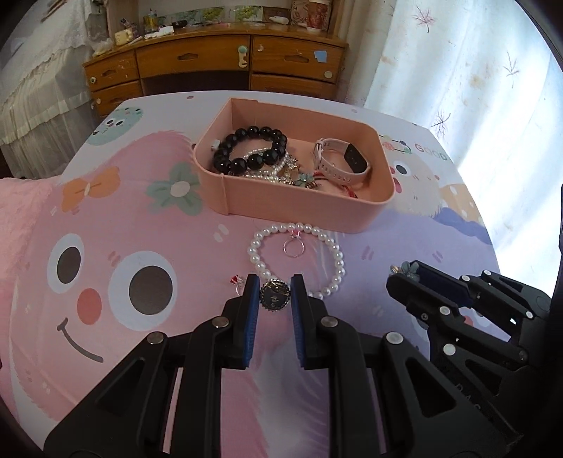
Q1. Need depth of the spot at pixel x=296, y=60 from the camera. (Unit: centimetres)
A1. 62.8

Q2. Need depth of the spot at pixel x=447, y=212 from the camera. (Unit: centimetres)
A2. 22.3

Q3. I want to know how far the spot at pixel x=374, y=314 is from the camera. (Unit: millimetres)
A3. 151

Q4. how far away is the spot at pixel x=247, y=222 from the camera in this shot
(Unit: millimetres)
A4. 188

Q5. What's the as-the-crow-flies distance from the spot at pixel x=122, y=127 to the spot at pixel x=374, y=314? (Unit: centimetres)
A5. 41.4

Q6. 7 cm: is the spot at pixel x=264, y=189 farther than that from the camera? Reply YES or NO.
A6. YES.

